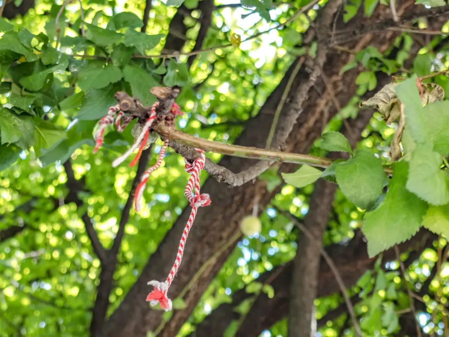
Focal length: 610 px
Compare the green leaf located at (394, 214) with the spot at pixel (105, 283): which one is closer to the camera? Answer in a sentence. Out of the green leaf located at (394, 214) and the spot at pixel (105, 283), closest to the camera is the green leaf located at (394, 214).
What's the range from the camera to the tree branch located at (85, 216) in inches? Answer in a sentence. The tree branch located at (85, 216) has a depth from the camera of 35.0 inches.
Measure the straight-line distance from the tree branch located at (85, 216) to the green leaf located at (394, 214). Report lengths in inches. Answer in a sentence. A straight line from the tree branch located at (85, 216) to the green leaf located at (394, 214) would be 24.5 inches long.
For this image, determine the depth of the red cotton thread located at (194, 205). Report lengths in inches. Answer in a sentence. The z-distance from the camera to the red cotton thread located at (194, 205) is 14.9 inches.
